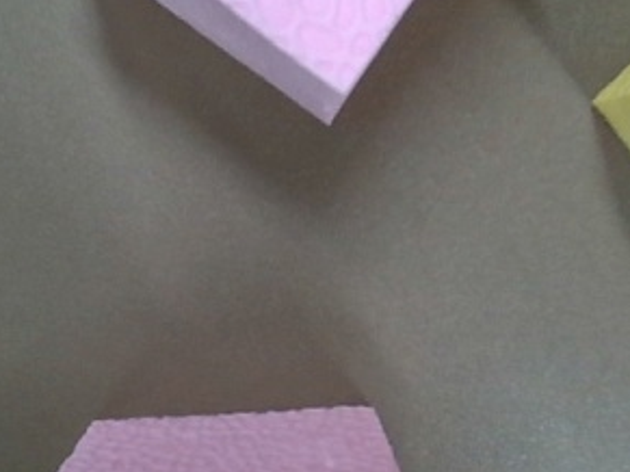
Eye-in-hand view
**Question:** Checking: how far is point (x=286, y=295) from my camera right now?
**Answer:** Its depth is about 17.4 cm.

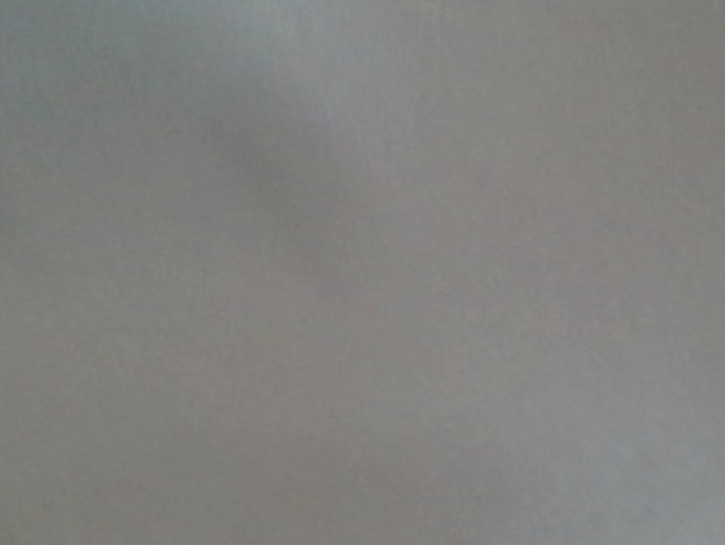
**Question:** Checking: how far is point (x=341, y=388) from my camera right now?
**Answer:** Its depth is about 33.7 cm.

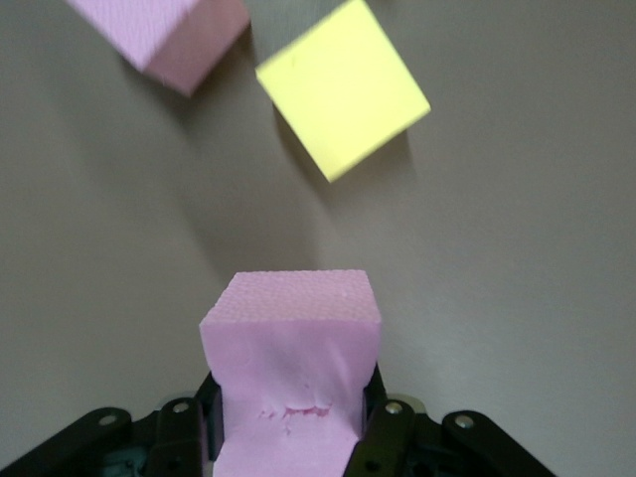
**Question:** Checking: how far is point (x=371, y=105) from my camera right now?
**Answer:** Its depth is about 18.2 cm.

